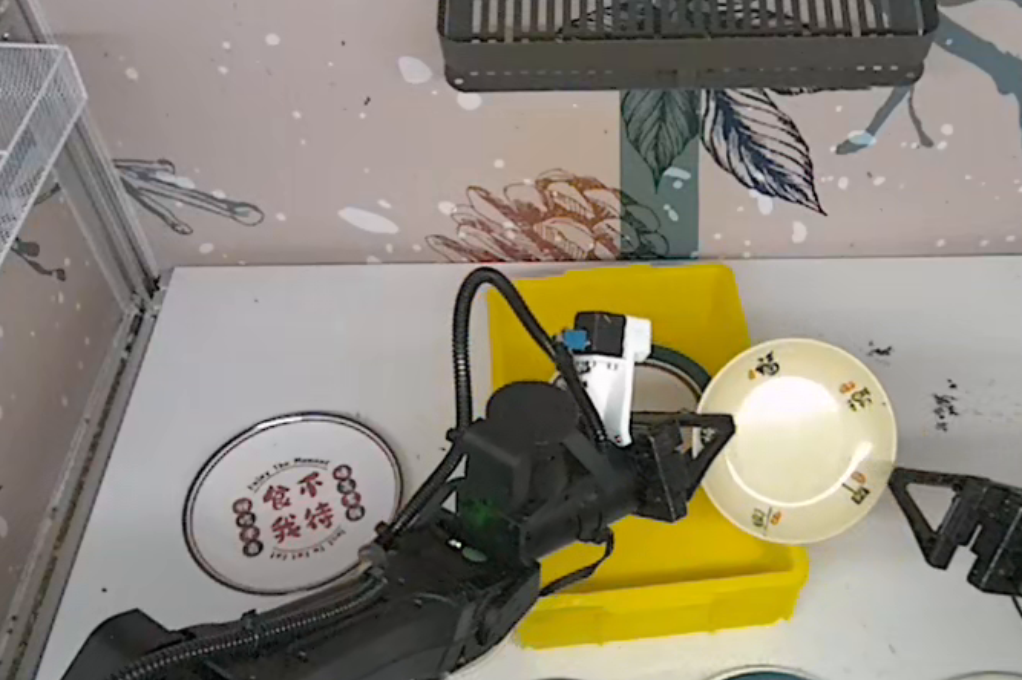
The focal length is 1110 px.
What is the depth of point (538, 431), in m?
0.669
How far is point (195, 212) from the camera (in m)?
1.237
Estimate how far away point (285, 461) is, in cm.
108.2
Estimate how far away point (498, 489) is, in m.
0.667
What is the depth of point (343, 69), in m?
1.106
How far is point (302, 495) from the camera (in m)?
1.057
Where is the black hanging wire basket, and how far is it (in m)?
(572, 5), 0.976 m
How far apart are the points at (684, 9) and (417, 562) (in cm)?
66.3
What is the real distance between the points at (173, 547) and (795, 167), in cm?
73.7
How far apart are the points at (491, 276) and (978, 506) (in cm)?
34.3
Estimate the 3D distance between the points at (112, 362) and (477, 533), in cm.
72.9
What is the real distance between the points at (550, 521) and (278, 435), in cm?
46.1
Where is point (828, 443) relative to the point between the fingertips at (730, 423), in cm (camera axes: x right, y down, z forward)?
7.4, 1.5, 0.1
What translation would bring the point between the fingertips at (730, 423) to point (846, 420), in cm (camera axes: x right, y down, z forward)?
8.9, -0.2, 0.9
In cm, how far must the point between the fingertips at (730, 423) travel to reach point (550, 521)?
17.8
